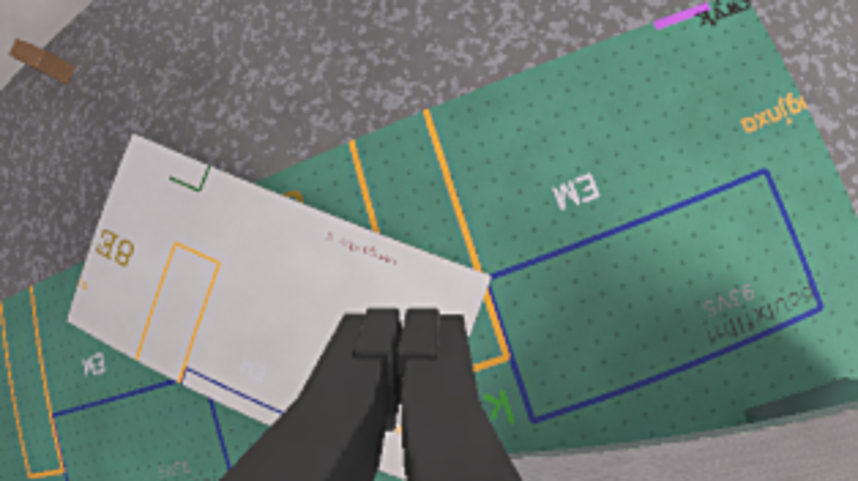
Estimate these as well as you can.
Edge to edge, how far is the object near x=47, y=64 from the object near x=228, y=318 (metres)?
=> 0.166
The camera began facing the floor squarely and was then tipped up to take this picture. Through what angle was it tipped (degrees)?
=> 19
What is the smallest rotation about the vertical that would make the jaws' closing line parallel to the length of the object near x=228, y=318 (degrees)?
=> 21
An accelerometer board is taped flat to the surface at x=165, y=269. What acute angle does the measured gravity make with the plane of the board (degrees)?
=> 74
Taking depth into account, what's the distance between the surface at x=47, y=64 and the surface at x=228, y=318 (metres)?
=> 0.272
